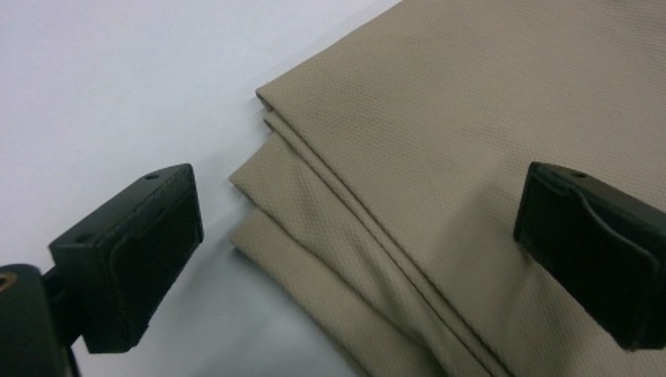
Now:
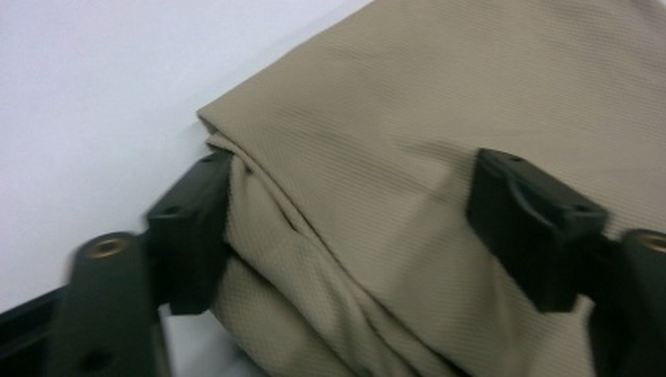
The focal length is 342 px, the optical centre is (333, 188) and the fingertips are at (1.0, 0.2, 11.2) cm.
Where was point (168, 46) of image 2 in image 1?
[207, 31]
